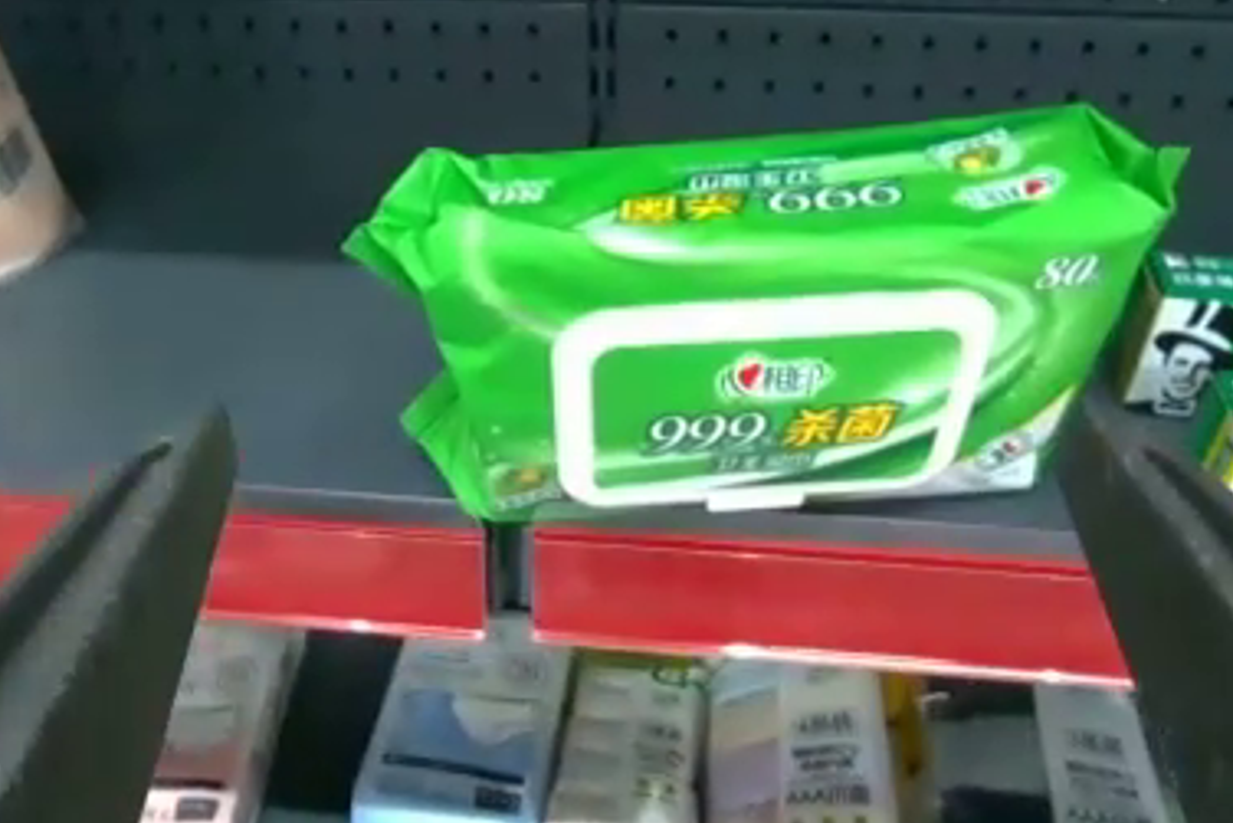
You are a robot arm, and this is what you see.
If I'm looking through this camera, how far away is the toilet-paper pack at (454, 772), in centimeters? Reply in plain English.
The camera sees the toilet-paper pack at (454, 772) at a depth of 71.0 centimeters.
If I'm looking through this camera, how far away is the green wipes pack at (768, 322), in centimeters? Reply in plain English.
The camera sees the green wipes pack at (768, 322) at a depth of 28.2 centimeters.
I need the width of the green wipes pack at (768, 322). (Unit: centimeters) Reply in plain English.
To grasp the green wipes pack at (768, 322), the gripper must open about 11.1 centimeters.
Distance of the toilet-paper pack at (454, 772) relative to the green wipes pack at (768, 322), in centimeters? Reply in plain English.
The distance separating the green wipes pack at (768, 322) and the toilet-paper pack at (454, 772) is roughly 50.5 centimeters.
